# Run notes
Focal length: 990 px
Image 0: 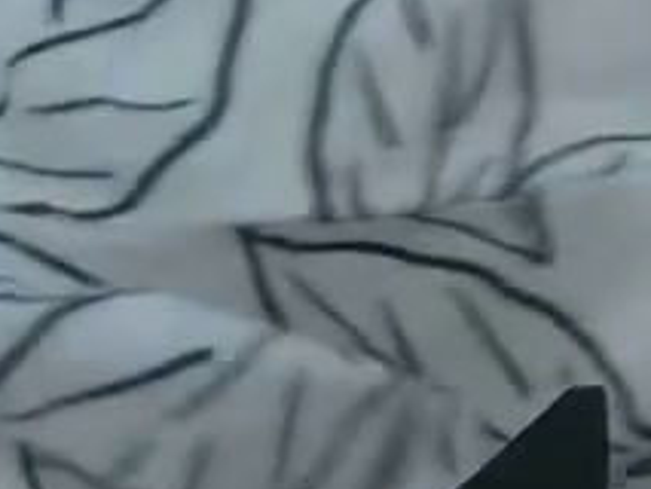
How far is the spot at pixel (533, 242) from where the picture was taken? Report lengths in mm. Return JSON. {"value_mm": 123}
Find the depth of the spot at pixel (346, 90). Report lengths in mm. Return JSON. {"value_mm": 137}
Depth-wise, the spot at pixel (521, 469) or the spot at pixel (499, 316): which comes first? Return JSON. {"value": "spot at pixel (521, 469)"}
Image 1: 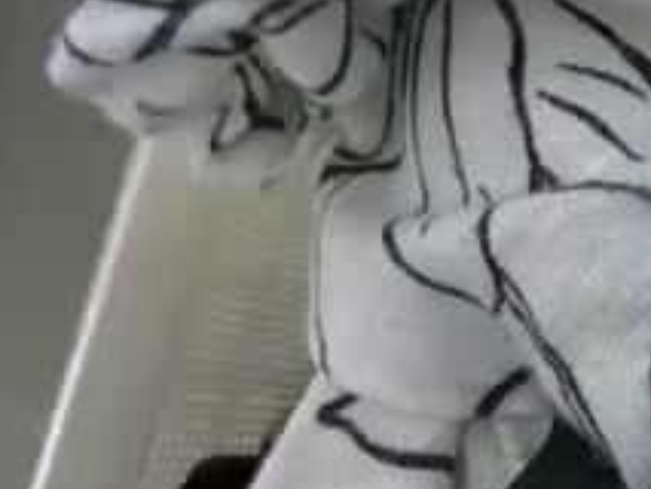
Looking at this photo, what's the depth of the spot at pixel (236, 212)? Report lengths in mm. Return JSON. {"value_mm": 262}
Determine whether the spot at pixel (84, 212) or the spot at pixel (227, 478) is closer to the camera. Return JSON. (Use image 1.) {"value": "spot at pixel (227, 478)"}
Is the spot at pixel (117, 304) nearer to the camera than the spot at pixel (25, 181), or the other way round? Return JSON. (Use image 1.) {"value": "spot at pixel (117, 304)"}
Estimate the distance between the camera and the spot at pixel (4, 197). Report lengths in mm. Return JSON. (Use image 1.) {"value_mm": 1949}
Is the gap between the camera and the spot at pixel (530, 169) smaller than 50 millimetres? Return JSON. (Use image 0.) {"value": false}
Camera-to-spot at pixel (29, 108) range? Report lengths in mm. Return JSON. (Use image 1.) {"value_mm": 1968}
